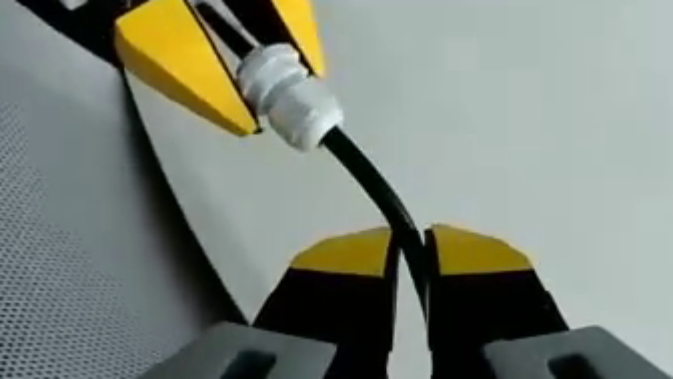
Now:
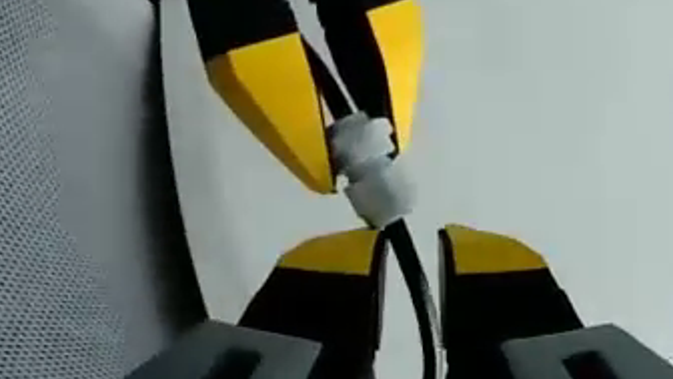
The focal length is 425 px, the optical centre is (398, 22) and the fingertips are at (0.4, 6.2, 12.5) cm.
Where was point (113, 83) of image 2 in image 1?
[101, 142]
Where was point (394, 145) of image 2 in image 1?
[305, 68]
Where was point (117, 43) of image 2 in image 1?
[94, 108]
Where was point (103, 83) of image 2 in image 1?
[92, 144]
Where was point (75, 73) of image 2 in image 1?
[63, 143]
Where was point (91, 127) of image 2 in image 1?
[91, 185]
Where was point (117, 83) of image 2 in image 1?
[105, 141]
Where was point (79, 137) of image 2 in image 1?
[82, 196]
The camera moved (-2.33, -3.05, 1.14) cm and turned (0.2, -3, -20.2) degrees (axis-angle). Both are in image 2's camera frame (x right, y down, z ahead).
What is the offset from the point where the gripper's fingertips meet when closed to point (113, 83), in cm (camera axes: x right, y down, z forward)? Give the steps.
Match in image 1: (101, 142)
Lens distortion: too large to triangulate
Estimated depth ≈ 24.5 cm
Right of the camera ≈ -19.9 cm
Down from the camera ≈ 4.2 cm
Offset = (right, down, depth) − fingertips = (-19.9, 4.2, 24.5) − (0.4, 6.2, 12.5) = (-20.3, -2.0, 12.0) cm
If I closed now, would that point be between the fingertips? no
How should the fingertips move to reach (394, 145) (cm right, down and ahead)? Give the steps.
Match in image 1: (305, 68)
Lens distortion: small
With the camera's turn undone = (305, 68) rotated by (-0.2, 3, 20.2) degrees = (317, 38)
Shift in y = 38 − 145 = -107 px
Pixels from centre = 38 − 22 = 16 px
Depth = (focal length × move down − pixels from centre × move ahead) ÷ shift = (425 × (-3.05) − 16 × 1.14) ÷ (-107) = (-1296.25 − 18.24) ÷ (-107) = -1314.49 ÷ (-107) = 12.3 cm
Right of the camera = (x − centre x) × depth ÷ focal length = (394 − 398) × 12.3 ÷ 425 = -0.1 cm
Down from the camera = (y − centre y) × depth ÷ focal length = (145 − 22) × 12.3 ÷ 425 = 3.6 cm
Offset = (right, down, depth) − fingertips = (-0.1, 3.6, 12.3) − (0.4, 6.2, 12.5) = (-0.5, -2.6, -0.2) cm
If I closed now, would that point be between the fingertips? no
